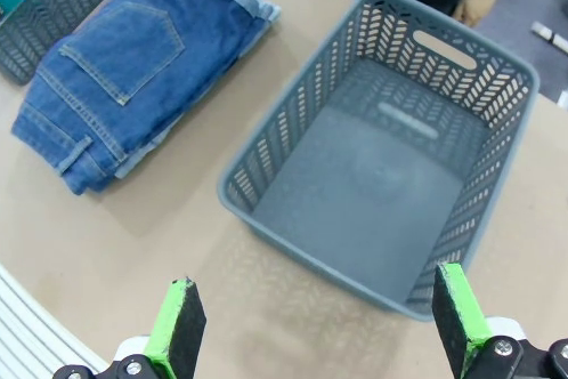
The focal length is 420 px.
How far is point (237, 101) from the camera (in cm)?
51.7
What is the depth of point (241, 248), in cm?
45.3
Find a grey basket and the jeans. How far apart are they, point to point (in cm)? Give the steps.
Grey basket: pixel (371, 175), depth: about 49.1 cm
Jeans: pixel (116, 81), depth: about 43.8 cm
Gap in the image plane: about 32.2 cm
Depth gap = 49.1 - 43.8 = 5.3 cm
Straight-line distance = sqrt(gap in the image plane^2 + depth gap^2) = sqrt(32.2^2 + 5.3^2) = 32.6 cm
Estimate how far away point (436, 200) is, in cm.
48.8
